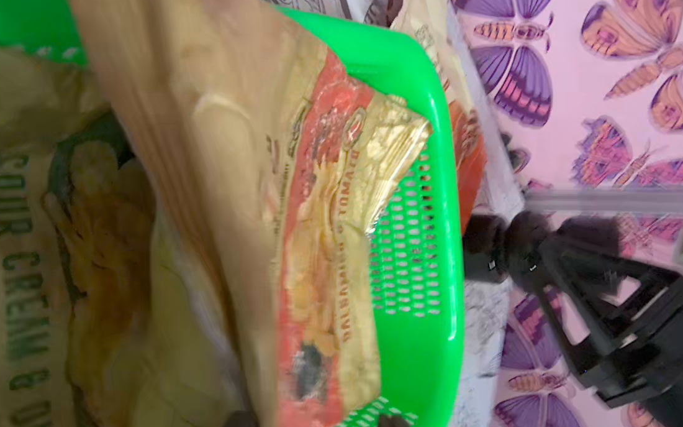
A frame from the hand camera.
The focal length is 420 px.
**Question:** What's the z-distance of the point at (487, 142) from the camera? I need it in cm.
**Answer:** 68 centimeters or so.

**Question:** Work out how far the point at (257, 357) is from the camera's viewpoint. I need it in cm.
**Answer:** Somewhere near 9 centimeters.

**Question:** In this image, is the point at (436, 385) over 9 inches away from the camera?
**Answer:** yes

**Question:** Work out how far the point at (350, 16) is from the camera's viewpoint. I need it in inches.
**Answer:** It's 15 inches away.

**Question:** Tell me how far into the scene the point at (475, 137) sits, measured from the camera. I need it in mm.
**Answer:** The point at (475, 137) sits about 552 millimeters away.

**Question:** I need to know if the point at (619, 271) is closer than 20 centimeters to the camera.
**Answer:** no

